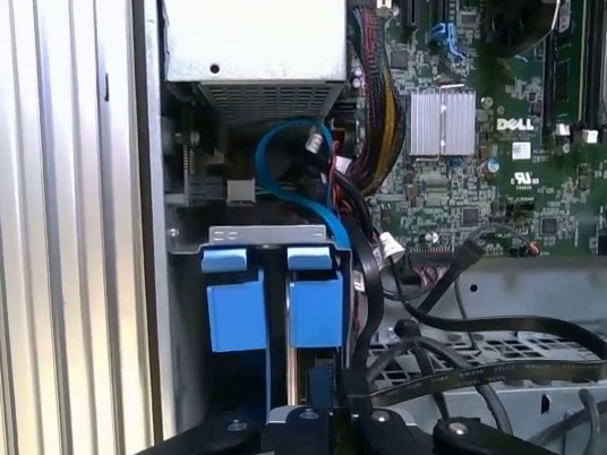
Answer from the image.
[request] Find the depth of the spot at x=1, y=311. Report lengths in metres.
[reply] 0.313
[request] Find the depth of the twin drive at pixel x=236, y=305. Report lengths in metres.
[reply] 0.169
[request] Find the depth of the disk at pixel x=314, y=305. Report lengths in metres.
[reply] 0.171
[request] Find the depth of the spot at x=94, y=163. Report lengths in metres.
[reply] 0.313
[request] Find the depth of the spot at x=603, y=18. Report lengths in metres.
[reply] 0.305
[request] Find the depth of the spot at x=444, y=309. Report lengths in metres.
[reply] 0.327
